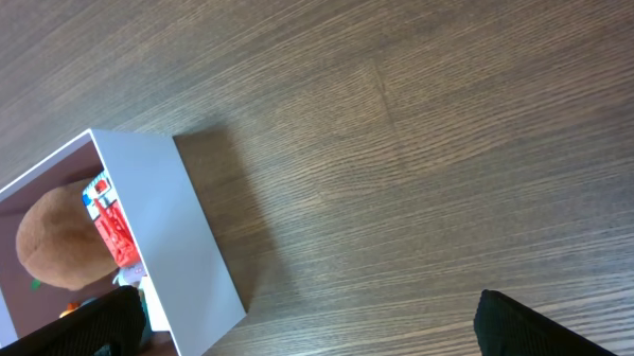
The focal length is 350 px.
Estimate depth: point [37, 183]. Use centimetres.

30.1

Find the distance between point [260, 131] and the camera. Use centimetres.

31.3

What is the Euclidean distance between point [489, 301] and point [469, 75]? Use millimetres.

216

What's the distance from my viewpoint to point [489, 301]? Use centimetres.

9.0

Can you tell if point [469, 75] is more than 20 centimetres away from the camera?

yes

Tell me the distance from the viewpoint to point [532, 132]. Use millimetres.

252

